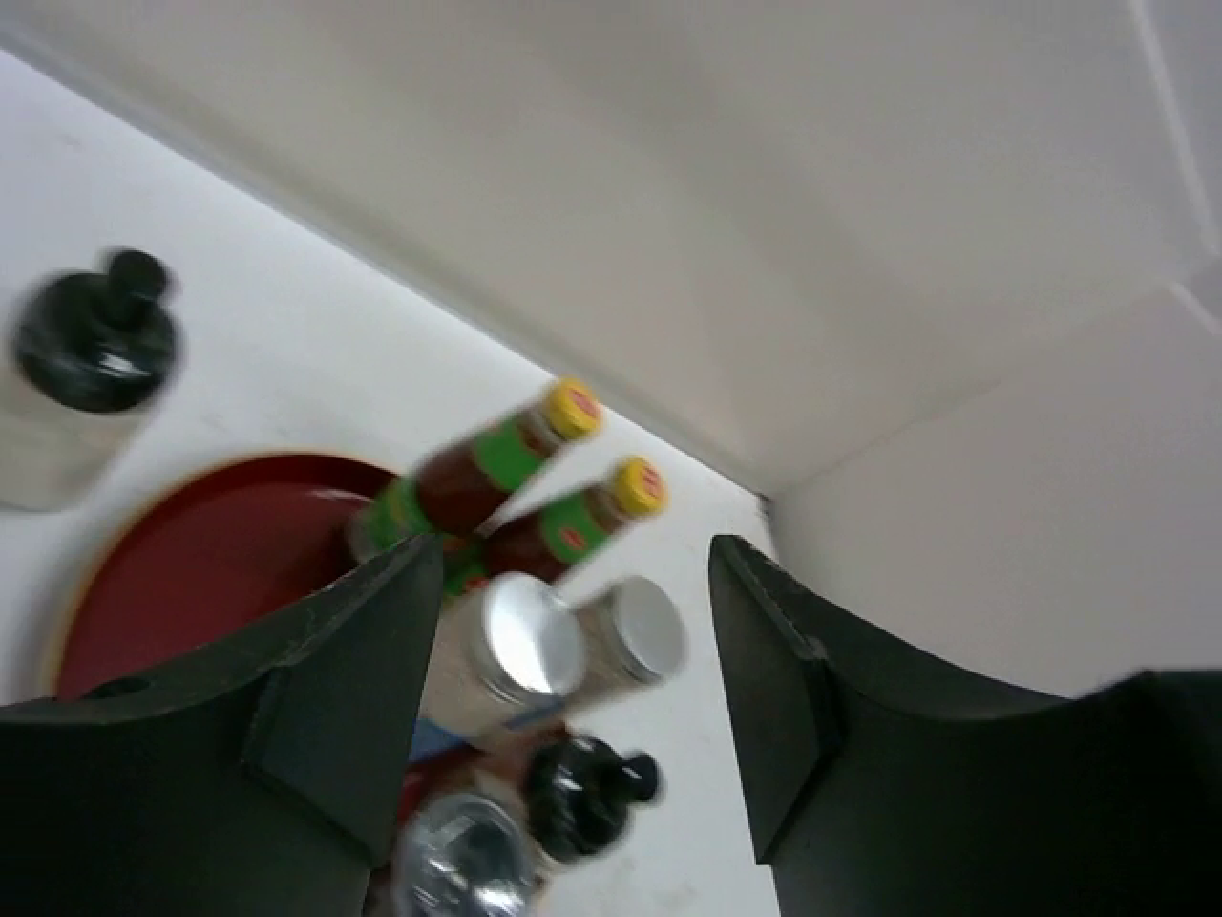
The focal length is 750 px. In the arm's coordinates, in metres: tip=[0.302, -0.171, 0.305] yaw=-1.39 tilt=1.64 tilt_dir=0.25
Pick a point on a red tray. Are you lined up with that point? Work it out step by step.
Red tray: pixel (249, 539)
Where the gripper would land if lowered straight down: (49, 873)
Offset right in the picture ≈ 0.017 m
Offset up in the picture ≈ 0.175 m
Picture right, in the arm's axes = (cos(yaw), sin(yaw)) = (cos(-1.39), sin(-1.39)) = (0.180, -0.984)
Picture up, in the arm's axes = (-sin(yaw), cos(yaw)) = (0.984, 0.180)
Move = offset right × picture right + offset up × picture up = 0.017 × (0.180, -0.984) + 0.175 × (0.984, 0.180) = (0.175, 0.015) m
New position = tip + move = (0.302, -0.171) + (0.175, 0.015) = (0.477, -0.156) m
Distance to move = √(0.175² + 0.015²) = 0.176 m
Lined up (within 0.02 m)? 0.176 ≥ 0.02, so no
